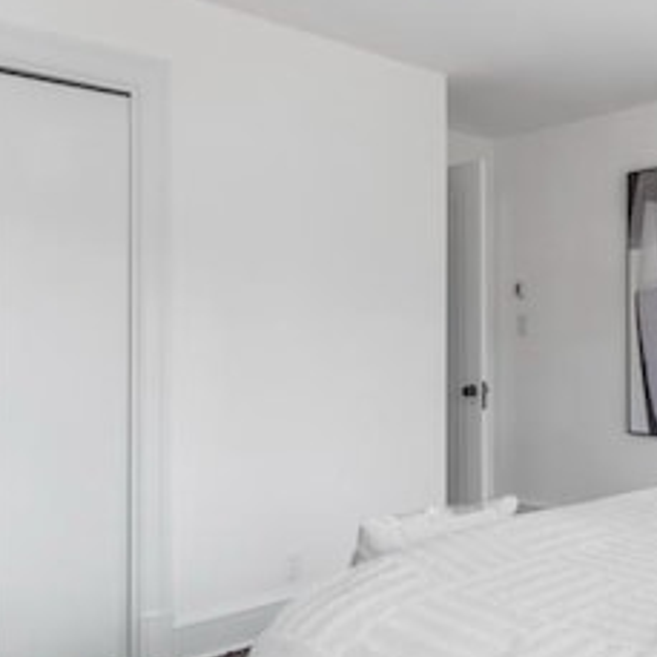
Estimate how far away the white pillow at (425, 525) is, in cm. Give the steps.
Edges: (352, 551), (517, 498)
True size ≈ 41.4 cm
Size in pixels = √((517 - 352)² + (551 - 498)²) = 173 px
Focal length ≈ 850 px
Distance = focal length · true size / size in pixels = 850 · 41.4 / 173 = 203.4 cm
